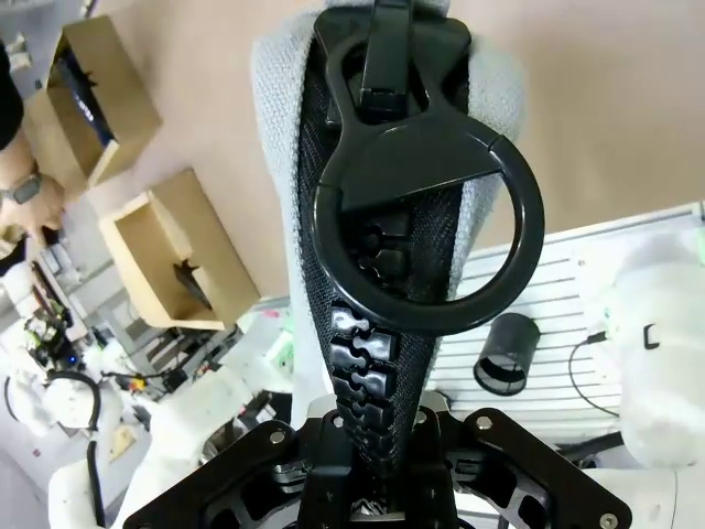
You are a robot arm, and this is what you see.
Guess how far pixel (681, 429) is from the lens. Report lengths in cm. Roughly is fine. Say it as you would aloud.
twenty-four centimetres
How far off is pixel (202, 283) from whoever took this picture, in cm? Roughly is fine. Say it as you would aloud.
fifty-six centimetres
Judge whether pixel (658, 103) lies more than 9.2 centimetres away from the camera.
yes
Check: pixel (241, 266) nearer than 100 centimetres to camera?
yes
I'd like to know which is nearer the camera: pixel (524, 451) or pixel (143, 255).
pixel (524, 451)
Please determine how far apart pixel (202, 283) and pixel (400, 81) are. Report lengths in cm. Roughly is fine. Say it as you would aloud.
fifty-five centimetres
